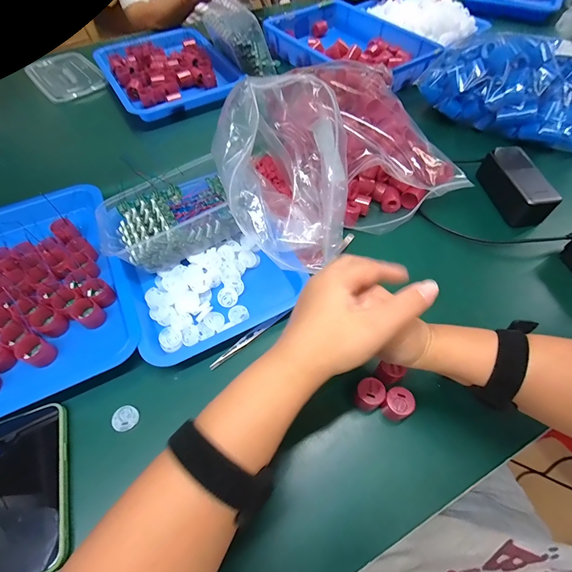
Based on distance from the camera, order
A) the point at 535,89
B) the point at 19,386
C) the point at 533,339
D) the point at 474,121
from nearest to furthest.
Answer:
the point at 533,339 → the point at 19,386 → the point at 535,89 → the point at 474,121

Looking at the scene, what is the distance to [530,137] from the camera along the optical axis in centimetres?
58.7

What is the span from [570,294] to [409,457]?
326mm

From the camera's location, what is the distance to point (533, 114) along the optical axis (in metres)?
0.56

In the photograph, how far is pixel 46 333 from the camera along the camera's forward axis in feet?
1.29

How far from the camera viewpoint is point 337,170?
38.9cm

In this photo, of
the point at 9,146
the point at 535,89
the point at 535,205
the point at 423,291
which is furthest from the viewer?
the point at 9,146

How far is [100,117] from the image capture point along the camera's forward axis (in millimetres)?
769

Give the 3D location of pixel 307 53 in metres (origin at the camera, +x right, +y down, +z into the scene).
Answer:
(0.049, -0.530, 0.719)

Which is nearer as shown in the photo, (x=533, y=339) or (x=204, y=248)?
(x=533, y=339)

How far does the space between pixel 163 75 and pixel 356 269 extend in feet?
2.41

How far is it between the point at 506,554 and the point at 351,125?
1.719ft

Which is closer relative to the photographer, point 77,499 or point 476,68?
point 77,499

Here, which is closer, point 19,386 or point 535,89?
point 19,386

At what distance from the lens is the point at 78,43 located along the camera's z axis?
1.86 metres

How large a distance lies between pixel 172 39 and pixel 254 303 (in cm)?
79.5

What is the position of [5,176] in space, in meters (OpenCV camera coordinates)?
(-0.612, -0.240, 0.687)

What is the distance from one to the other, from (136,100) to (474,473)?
88.2cm

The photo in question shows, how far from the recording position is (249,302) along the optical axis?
1.384 ft

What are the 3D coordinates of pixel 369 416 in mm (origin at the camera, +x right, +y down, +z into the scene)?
(93, 146, 351)

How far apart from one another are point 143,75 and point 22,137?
302 mm

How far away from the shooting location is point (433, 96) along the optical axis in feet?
1.98

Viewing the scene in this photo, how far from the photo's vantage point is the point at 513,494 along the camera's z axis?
0.43m
